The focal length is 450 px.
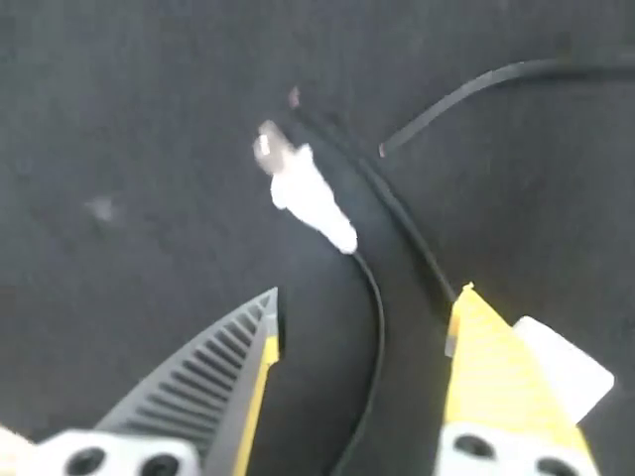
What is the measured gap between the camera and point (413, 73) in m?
0.16

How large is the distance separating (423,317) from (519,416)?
113 mm

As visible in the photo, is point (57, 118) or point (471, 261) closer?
point (57, 118)

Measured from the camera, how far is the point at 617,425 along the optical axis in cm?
23.5

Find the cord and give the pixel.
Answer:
[379,317]

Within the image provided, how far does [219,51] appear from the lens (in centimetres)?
15.1

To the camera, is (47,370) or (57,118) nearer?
(57,118)

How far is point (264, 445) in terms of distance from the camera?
0.20 m

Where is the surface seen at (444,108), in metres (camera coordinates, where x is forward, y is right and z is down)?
(0.168, 0.051, -0.046)

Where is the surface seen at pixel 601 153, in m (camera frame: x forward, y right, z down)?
(0.182, 0.119, -0.032)

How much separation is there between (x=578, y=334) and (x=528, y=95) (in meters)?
0.12

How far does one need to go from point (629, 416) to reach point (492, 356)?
19.7cm

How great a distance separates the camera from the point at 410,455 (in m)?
0.22

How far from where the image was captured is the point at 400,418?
0.21 metres

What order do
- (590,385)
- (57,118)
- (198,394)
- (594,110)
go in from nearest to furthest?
(198,394), (57,118), (594,110), (590,385)

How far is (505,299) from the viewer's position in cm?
19.8

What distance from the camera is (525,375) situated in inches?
3.71

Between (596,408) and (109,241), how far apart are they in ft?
0.80
